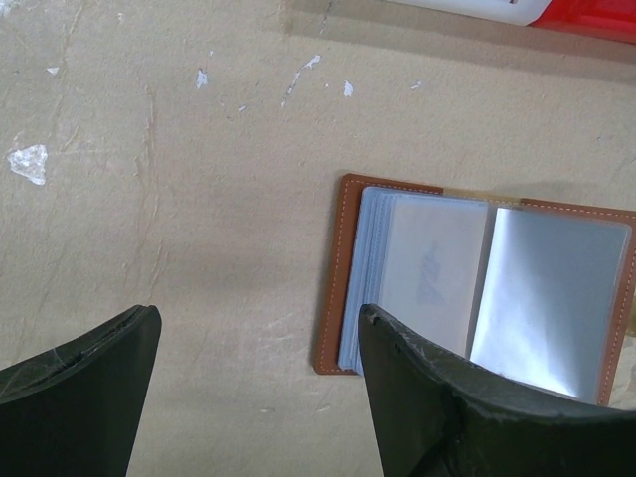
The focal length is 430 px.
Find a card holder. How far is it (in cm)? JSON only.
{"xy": [505, 275], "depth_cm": 22.1}
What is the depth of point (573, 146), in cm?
23.8
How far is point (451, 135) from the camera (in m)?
0.224
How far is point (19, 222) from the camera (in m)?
0.190
